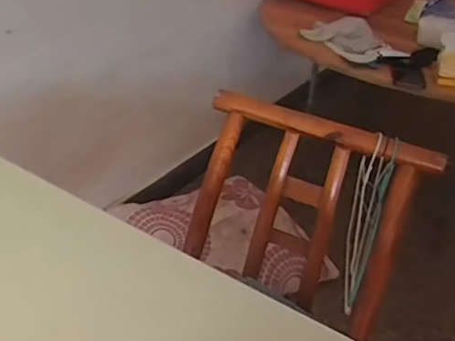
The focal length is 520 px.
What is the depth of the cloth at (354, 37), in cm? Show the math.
Opposite edges: (299, 31), (409, 55)
Real size ~ 30.4 cm
Size in the image = sqrt((409 - 299)**2 + (55 - 31)**2) = 113 px
Depth = focal length * real size / size in the image = 520 * 30.4 / 113 = 139.9 cm
